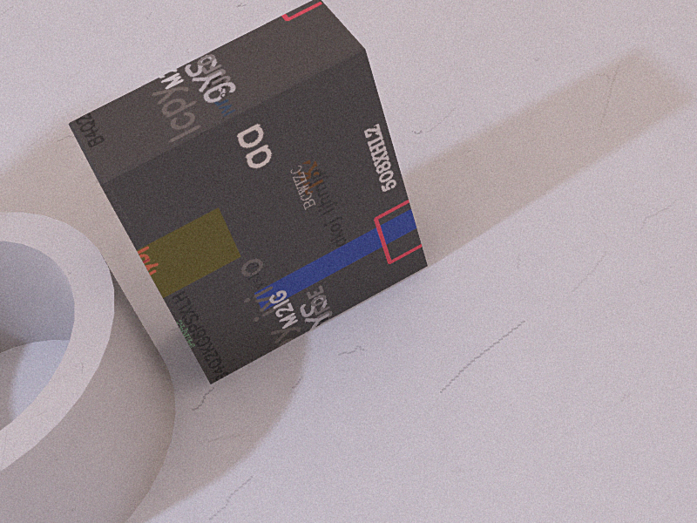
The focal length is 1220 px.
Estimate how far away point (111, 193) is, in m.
0.299
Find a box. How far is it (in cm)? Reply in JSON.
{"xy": [259, 186], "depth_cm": 31.9}
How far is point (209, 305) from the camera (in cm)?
33.8
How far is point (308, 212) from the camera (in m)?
0.332
